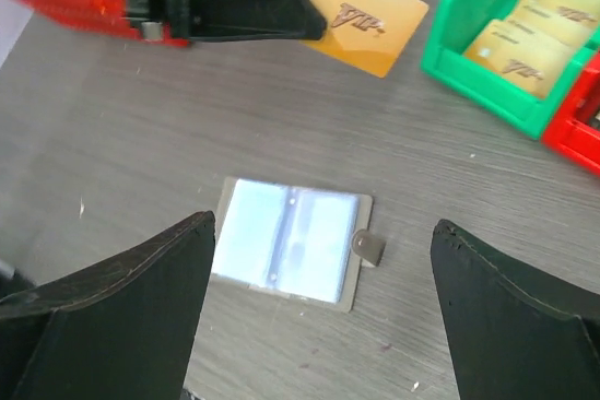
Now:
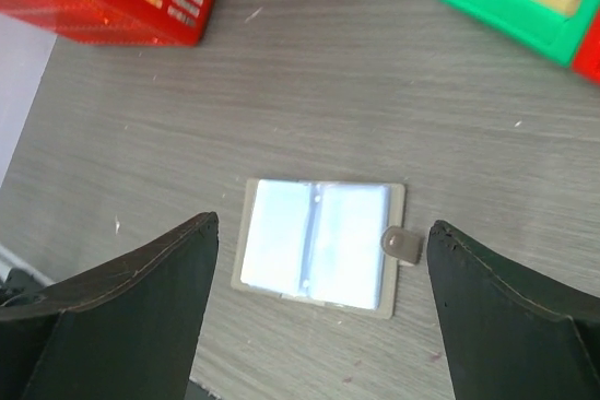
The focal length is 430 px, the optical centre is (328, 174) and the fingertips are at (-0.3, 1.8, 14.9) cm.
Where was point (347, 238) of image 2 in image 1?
[316, 238]
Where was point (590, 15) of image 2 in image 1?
[559, 101]
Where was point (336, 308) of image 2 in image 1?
[299, 301]
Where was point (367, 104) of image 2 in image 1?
[345, 123]
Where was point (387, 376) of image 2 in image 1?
[341, 363]
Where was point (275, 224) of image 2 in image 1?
[250, 221]
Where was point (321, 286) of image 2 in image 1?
[288, 280]
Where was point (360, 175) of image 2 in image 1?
[333, 184]
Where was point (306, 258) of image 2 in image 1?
[276, 254]
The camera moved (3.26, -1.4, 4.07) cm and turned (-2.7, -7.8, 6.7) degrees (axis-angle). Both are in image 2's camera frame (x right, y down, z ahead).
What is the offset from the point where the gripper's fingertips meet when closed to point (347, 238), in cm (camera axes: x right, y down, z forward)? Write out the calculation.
In image 1: (316, 238)
Lens distortion: small
Corrected for the turn = (316, 238) rotated by (2.7, 7.8, -6.7) degrees = (381, 215)
Disparity in x = 381 - 347 = 34 px
Pixels from centre = 381 - 328 = 53 px
Depth = (focal length · move right - pixels from centre · move ahead) / disparity = (430 · 3.26 - 53 · 4.07) / 34 = (1401.8 - 215.71) / 34 = 1186.09 / 34 = 34.9 cm
Right of the camera = (x - centre x) · depth / focal length = (347 - 328) · 34.9 / 430 = 1.5 cm
Down from the camera = (y - centre y) · depth / focal length = (238 - 174) · 34.9 / 430 = 5.2 cm
Offset = (right, down, depth) - fingertips = (1.5, 5.2, 34.9) - (-0.3, 1.8, 14.9) = (1.8, 3.4, 20.0) cm
Would closing now pinch that exact spot? no
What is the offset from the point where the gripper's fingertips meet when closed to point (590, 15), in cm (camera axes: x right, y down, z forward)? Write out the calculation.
In image 1: (559, 101)
Lens distortion: too large to triangulate
Estimated depth ≈ 24.6 cm
Right of the camera ≈ 15.2 cm
Down from the camera ≈ -9.2 cm
Offset = (right, down, depth) - fingertips = (15.2, -9.2, 24.6) - (-0.3, 1.8, 14.9) = (15.5, -11.0, 9.7) cm
Would closing now pinch that exact spot? no
